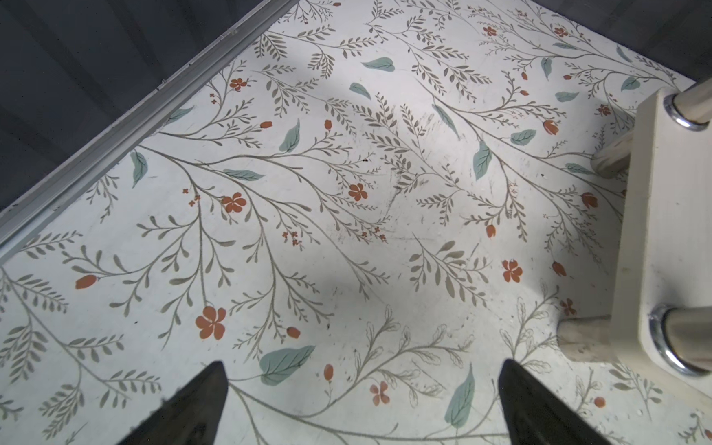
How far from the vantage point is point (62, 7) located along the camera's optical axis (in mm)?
201

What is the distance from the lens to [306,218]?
201 millimetres

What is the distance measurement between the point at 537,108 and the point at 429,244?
18.5 cm

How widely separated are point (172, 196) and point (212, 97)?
0.286 feet

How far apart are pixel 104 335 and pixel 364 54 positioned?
0.283 meters

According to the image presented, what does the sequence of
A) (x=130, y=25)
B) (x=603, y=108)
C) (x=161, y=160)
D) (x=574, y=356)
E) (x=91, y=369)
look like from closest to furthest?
(x=91, y=369) → (x=574, y=356) → (x=161, y=160) → (x=130, y=25) → (x=603, y=108)

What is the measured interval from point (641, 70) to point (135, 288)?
0.522 metres

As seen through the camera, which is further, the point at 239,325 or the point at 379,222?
the point at 379,222

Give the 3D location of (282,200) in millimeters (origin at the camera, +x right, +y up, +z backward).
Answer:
(-54, 15, -204)

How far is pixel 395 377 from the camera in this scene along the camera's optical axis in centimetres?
17.0

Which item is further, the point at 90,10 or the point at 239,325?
the point at 90,10

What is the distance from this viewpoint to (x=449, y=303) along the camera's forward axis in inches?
7.46

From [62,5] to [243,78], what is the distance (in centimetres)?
12.3

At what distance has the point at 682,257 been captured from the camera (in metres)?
0.145

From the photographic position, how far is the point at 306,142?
8.83 inches

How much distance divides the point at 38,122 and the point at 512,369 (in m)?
0.349

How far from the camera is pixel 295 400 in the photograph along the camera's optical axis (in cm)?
16.1

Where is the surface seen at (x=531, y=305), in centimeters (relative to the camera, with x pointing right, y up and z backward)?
(12.6, -5.5, -19.5)

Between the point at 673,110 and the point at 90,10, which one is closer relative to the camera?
the point at 673,110

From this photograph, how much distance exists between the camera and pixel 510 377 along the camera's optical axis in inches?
3.44

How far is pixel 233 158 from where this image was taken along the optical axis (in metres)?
0.212

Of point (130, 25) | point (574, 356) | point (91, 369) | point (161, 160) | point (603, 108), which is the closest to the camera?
point (91, 369)

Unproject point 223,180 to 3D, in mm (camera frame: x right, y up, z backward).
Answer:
(-97, 29, -205)
